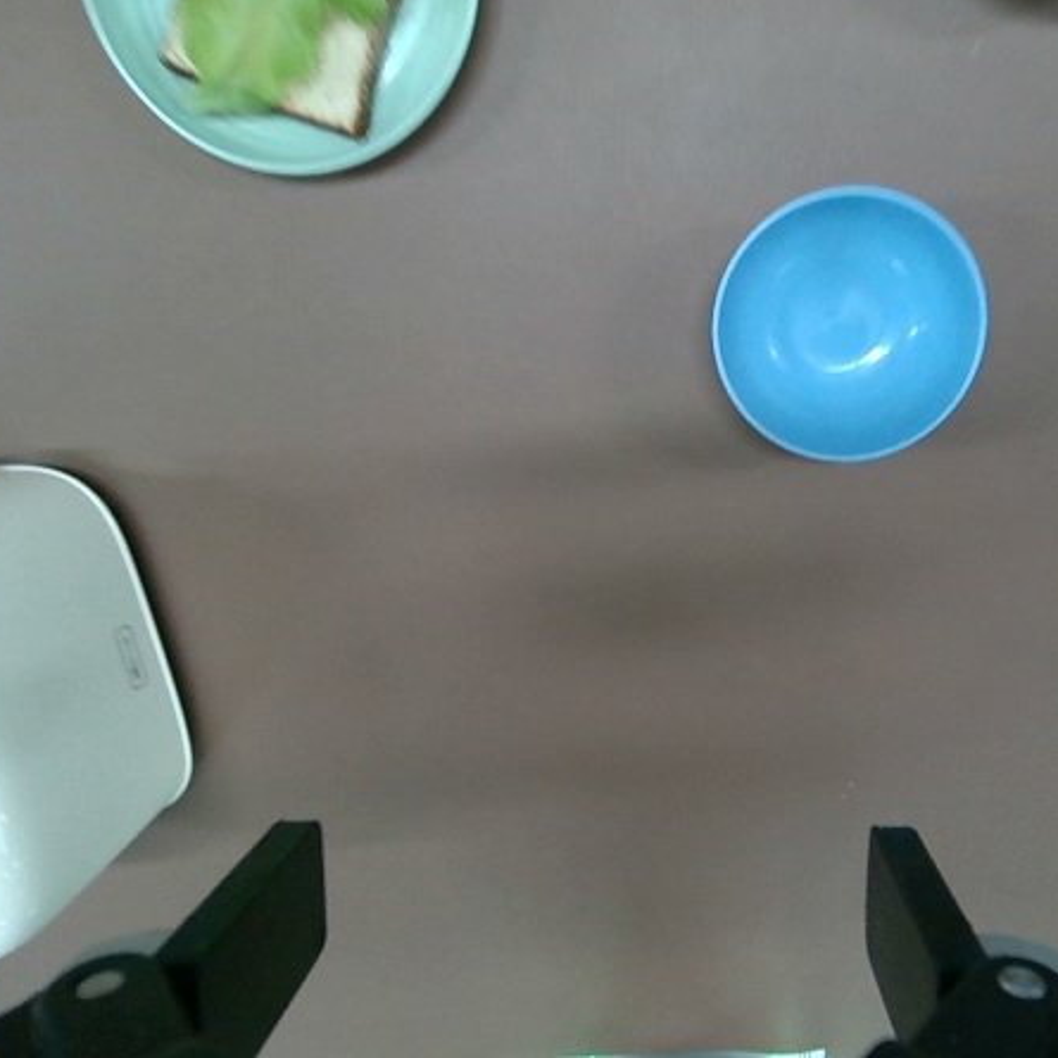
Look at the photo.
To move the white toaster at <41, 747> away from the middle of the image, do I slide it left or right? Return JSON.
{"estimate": "left"}
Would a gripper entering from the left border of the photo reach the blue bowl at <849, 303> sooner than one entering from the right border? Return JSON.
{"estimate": "no"}
